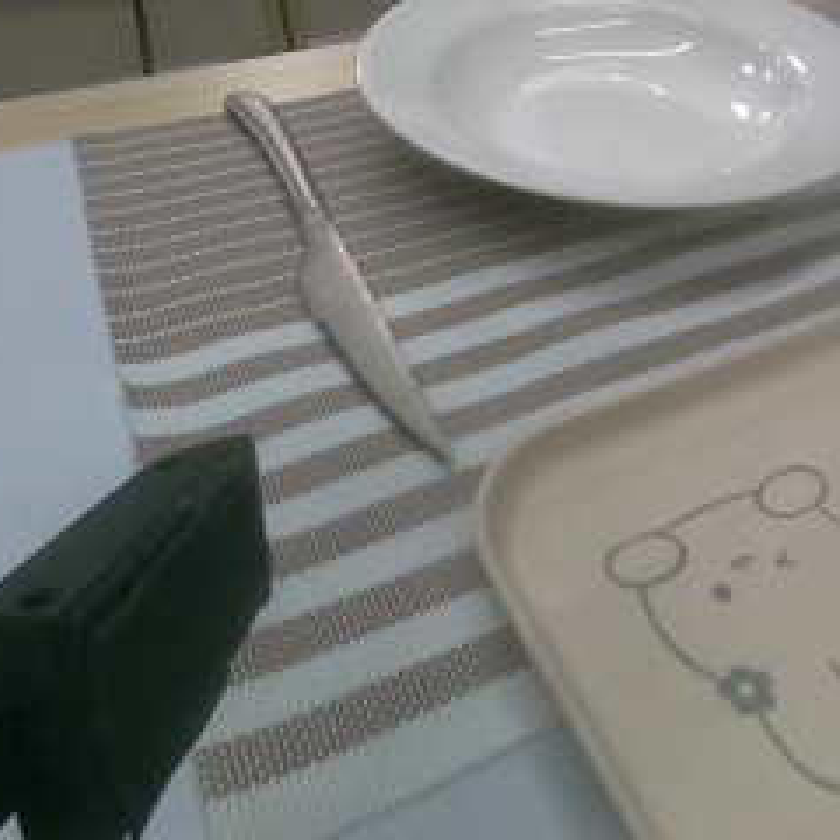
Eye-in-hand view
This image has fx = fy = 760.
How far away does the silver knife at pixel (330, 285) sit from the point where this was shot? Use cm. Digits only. 25.0
